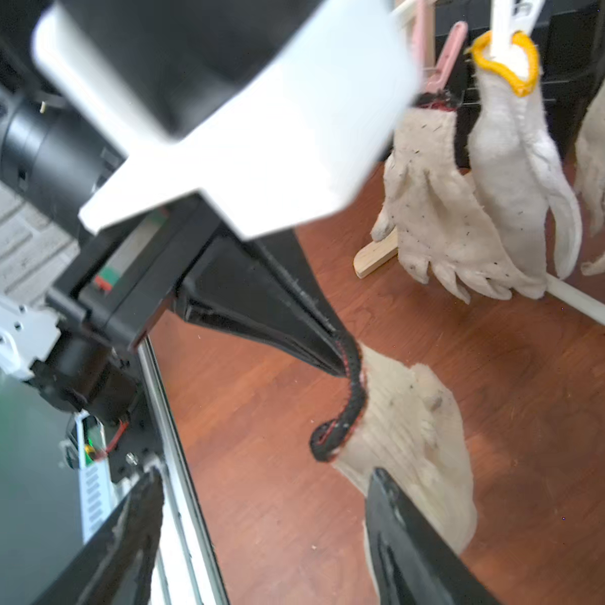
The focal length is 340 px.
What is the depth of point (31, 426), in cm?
53.9
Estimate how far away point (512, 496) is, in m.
0.26
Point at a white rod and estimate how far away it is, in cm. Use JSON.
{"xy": [593, 307], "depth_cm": 28.9}
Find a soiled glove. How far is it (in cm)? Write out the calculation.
Location: (516, 162)
Edges: (483, 35), (546, 269)
Apparent size = √((546 - 483)² + (269 - 35)²) = 242 px
Physical size ≈ 18.0 cm
Distance = focal length · physical size / apparent size = 340 · 18.0 / 242 = 25.3 cm
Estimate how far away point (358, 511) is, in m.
0.29
